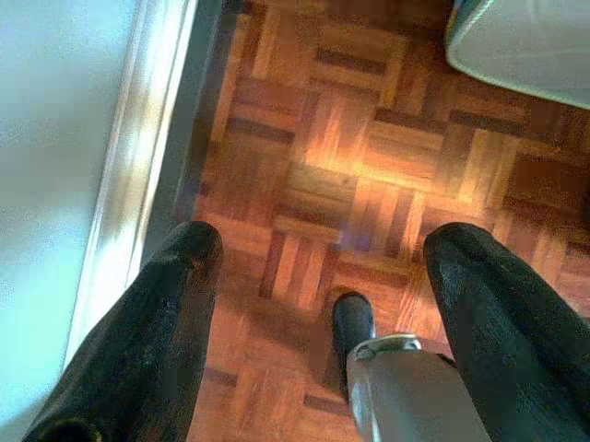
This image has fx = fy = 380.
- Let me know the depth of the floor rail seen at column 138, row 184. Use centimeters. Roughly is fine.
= 54
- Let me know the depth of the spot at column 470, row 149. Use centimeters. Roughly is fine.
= 63
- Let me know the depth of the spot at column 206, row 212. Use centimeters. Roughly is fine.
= 65
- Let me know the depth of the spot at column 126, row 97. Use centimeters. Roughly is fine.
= 50
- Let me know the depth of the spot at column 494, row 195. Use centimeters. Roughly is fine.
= 63
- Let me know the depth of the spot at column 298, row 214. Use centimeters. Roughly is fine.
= 65
